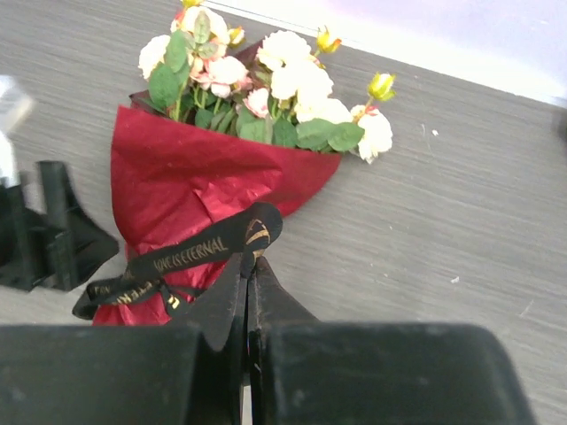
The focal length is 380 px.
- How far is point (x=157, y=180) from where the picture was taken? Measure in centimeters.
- 37.7 centimeters
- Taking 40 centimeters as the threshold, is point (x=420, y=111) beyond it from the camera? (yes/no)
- yes
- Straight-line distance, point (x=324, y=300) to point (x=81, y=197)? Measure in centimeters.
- 34.1 centimeters
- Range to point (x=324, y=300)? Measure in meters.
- 0.473 meters
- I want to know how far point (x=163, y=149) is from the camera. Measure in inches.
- 13.2 inches
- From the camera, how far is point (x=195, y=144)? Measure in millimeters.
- 336 millimeters
